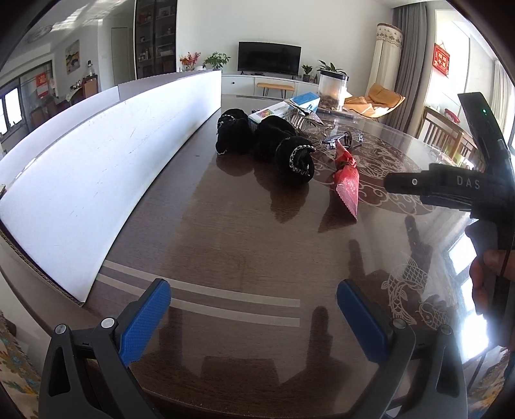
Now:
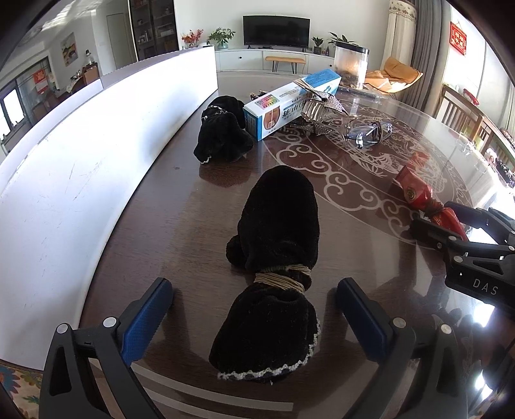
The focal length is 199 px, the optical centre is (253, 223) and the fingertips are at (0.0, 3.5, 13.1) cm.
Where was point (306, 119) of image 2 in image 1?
[294, 128]
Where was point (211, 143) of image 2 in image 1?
[229, 139]
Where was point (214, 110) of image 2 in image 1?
[228, 117]
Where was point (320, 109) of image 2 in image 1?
[304, 121]
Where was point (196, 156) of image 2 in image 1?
[216, 148]
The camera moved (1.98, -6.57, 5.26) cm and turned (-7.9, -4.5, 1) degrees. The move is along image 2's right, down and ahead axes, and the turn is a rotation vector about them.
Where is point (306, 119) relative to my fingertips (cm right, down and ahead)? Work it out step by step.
Match in image 1: (294, 128)
Lens distortion: large, but it mostly cancels out here
Without the rotation = (294, 128) rotated by (7.9, 4.5, -1) degrees = (313, 88)
Disparity in y = 88 - 119 = -31 px
Pixels from centre = 88 - 223 = -135 px
Depth = (focal length · move down - pixels from centre · move ahead) / disparity = (199 · (-6.57) - (-135) · 5.26) / (-31) = (-1307.43 - (-710.1)) / (-31) = -597.33 / (-31) = 19.3 cm
Right of the camera ≈ 6.0 cm
Down from the camera ≈ -11.5 cm
Offset = (right, down, depth) - fingertips = (6.0, -11.5, 19.3) - (0.0, 3.5, 13.1) = (6.0, -15.0, 6.2) cm
Would closing now pinch that exact spot? no
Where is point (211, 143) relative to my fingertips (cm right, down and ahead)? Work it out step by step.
Match in image 1: (229, 139)
Lens distortion: too large to triangulate
Estimated depth ≈ 16.5 cm
Right of the camera ≈ -3.7 cm
Down from the camera ≈ -7.2 cm
Offset = (right, down, depth) - fingertips = (-3.7, -7.2, 16.5) - (0.0, 3.5, 13.1) = (-3.7, -10.7, 3.4) cm
Would closing now pinch that exact spot? no
